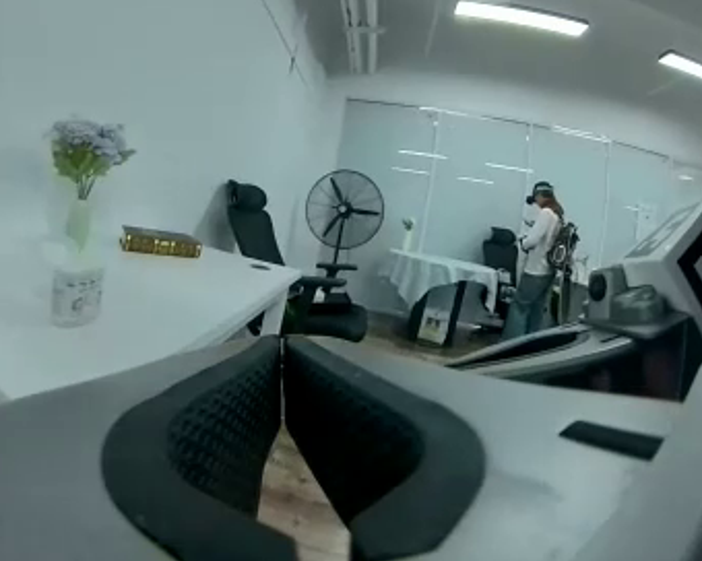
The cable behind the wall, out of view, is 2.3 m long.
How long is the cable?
The cable is 2.3 m long.
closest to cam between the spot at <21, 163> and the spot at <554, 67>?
The spot at <21, 163>
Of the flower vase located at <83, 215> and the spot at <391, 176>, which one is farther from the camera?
The spot at <391, 176>
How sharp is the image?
Rather soft and slightly blurry
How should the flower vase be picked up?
Grip the vase gently, keeping it upright
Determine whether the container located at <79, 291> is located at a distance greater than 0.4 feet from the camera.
Yep
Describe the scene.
A gripper with dark, textured jaws looks out over a bright white room with a white table on the left holding flowers, a patterned box-like object and a small white jar. Farther back are black office chairs, a large standing fan and a table draped in white cloth. A person wearing a headset and a backpack-like rig stands near a frosted glass wall.
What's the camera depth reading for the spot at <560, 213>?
8.7 feet
